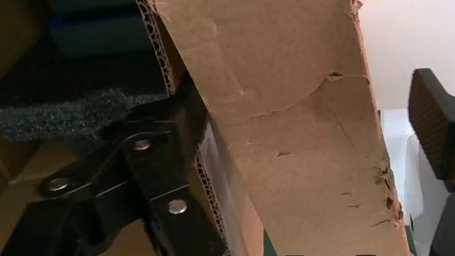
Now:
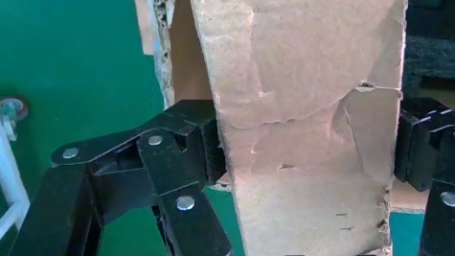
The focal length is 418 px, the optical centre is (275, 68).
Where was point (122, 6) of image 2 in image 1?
hidden
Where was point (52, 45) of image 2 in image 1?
out of view
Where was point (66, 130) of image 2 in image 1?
hidden
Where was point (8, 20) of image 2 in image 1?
out of view
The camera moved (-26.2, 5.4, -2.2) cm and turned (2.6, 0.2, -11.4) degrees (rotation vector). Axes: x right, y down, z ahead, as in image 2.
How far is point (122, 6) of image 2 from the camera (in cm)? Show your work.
Same point in image 1: hidden, so can't triangulate
Depth ≈ 126.8 cm
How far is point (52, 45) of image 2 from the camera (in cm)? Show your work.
Same point in image 1: out of view, so can't triangulate
Depth ≈ 137.2 cm
